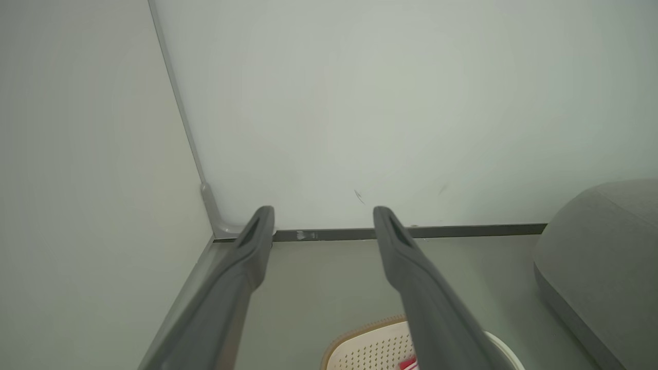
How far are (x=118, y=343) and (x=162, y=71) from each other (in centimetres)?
59.9

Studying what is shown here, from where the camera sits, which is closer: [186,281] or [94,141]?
[94,141]

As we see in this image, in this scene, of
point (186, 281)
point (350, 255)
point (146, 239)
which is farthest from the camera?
point (350, 255)

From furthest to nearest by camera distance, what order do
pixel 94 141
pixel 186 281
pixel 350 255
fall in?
1. pixel 350 255
2. pixel 186 281
3. pixel 94 141

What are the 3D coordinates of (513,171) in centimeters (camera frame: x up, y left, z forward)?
(7.7, -56.4, 75.2)

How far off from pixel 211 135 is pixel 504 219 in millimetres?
982

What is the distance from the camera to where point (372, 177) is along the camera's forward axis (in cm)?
77.0

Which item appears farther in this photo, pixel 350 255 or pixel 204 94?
pixel 350 255

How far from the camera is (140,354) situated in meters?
0.465

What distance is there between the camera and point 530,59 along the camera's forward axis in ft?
1.973

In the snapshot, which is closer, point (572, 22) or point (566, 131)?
point (572, 22)

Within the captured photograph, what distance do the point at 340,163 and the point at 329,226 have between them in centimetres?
23.4

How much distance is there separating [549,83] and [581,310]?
55.3 centimetres

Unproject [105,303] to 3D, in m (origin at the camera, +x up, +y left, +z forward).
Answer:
(-0.181, 0.383, 0.402)

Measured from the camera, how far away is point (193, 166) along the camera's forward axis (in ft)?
2.362

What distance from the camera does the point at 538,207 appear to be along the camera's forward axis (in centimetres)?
81.5

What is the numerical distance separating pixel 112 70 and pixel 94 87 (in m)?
0.060

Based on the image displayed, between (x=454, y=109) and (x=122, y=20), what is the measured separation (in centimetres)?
78.6

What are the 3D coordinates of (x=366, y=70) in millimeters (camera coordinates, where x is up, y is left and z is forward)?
(322, -92, 628)

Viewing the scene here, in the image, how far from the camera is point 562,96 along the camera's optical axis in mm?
640

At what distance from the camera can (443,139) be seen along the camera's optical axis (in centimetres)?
70.8

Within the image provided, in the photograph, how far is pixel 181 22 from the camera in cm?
58.2

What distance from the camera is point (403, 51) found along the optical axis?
605 mm
